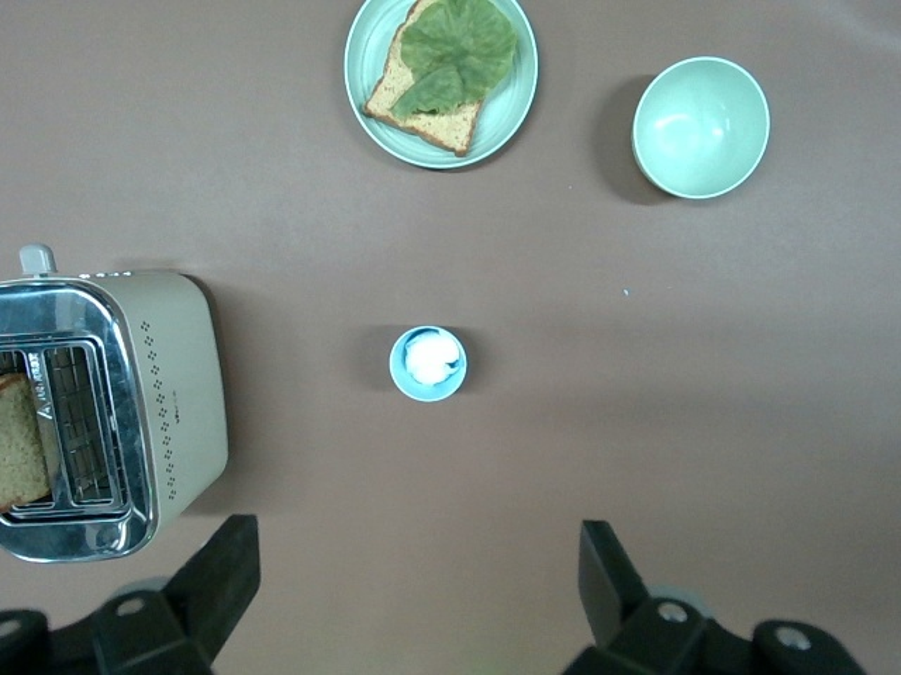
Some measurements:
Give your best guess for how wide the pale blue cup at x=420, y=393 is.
~81mm
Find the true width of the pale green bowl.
~135mm
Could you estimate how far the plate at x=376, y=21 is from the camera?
~562mm
